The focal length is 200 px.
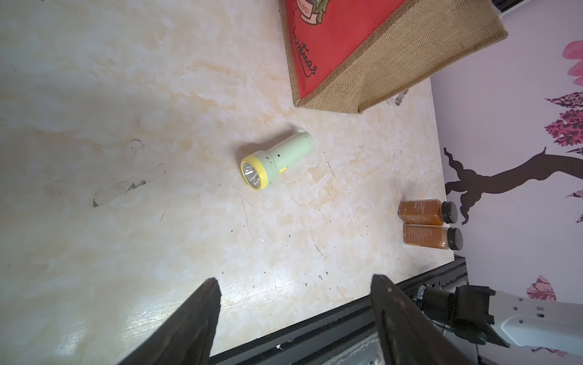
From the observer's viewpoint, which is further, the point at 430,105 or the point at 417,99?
the point at 430,105

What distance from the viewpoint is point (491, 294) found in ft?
1.254

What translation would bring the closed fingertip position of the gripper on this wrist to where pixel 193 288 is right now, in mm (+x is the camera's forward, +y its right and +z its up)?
(139, -116, -72)

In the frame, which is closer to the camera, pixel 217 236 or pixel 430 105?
pixel 217 236

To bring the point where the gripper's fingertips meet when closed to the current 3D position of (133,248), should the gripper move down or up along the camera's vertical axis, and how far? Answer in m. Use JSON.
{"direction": "down", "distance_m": 0.020}

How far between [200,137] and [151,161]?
0.196 feet

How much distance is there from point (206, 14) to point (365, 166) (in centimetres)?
37.4

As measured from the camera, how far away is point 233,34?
0.305 m

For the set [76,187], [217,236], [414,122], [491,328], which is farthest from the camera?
[414,122]

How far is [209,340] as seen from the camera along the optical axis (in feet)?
0.283

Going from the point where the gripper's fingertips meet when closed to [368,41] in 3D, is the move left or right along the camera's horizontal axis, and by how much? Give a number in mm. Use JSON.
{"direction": "right", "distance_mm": 89}

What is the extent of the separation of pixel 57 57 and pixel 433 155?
82.3 centimetres

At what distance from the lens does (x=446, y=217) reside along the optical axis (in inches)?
16.45

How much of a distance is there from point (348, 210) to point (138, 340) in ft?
1.105

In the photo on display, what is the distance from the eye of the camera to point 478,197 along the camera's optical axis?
2.213ft

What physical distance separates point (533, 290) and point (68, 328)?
965mm

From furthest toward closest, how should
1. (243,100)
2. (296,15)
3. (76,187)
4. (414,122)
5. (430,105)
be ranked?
(430,105), (414,122), (296,15), (243,100), (76,187)

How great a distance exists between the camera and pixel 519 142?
608mm

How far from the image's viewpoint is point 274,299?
28.9 centimetres

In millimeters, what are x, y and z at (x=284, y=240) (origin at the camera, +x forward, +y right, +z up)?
(309, -14, -93)

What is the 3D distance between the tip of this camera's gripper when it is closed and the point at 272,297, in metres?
0.224

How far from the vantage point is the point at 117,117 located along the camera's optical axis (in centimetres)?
21.5

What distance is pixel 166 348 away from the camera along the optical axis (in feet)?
0.201

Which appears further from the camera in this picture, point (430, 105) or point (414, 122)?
point (430, 105)

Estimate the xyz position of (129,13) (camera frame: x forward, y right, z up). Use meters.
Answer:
(0.232, -0.188, 0.173)

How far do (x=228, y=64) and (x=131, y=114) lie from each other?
14.0 centimetres

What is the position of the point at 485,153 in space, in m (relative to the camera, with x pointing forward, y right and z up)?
(0.669, 0.630, 0.066)
